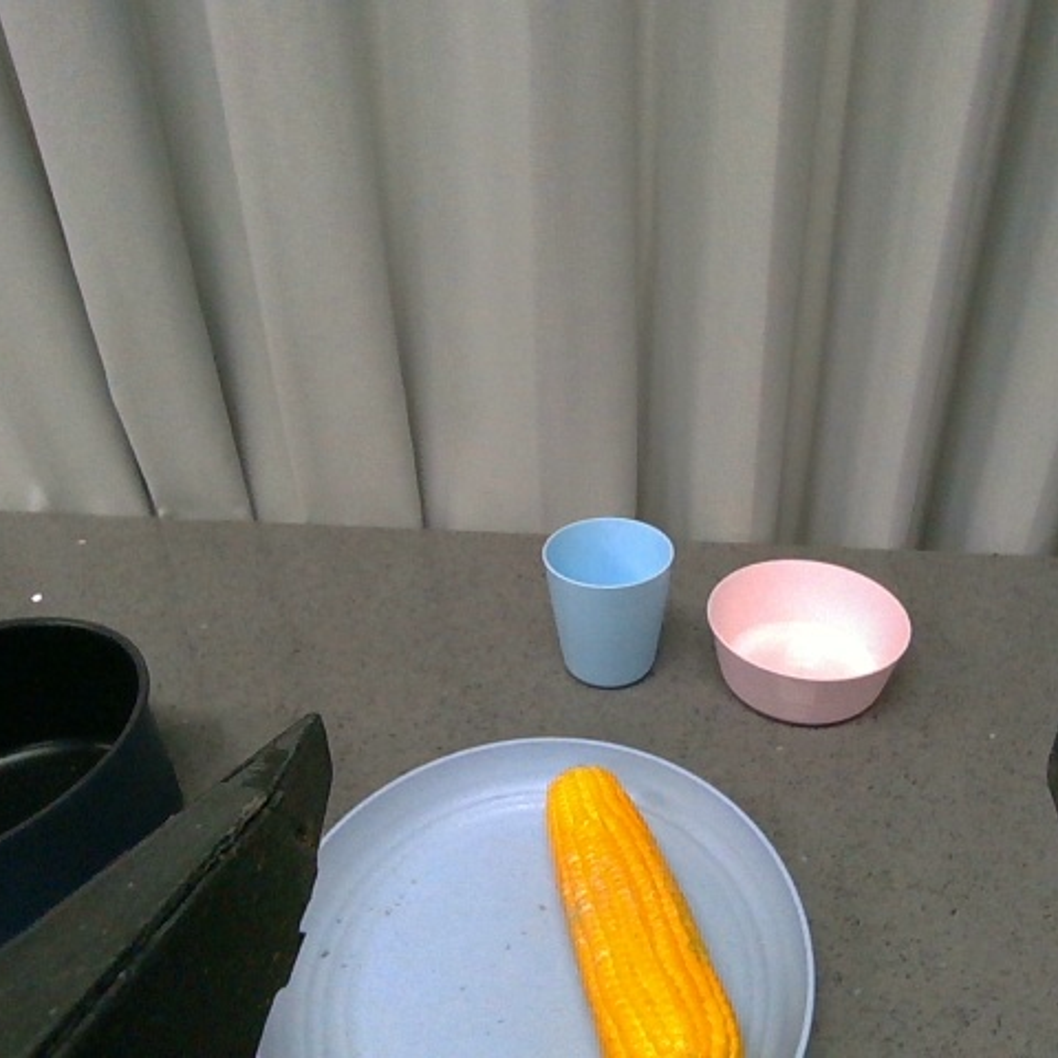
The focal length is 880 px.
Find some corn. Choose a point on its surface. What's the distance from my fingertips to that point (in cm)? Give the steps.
Where the fingertips would meet: pixel (669, 737), depth ≈ 10.0 cm
Corn: pixel (633, 913), depth ≈ 34.1 cm
Ahead = object depth − fingertip depth = 34.1 − 10.0 = 24.1 cm
Right of the fingertips ≈ 0.5 cm
Down from the fingertips ≈ 12.3 cm
Total distance = √(ahead² + right² + down²) = √(24.1² + 0.5² + 12.3²) = 27.1 cm
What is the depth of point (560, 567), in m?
0.538
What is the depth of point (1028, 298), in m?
0.602
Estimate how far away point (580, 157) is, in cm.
55.6
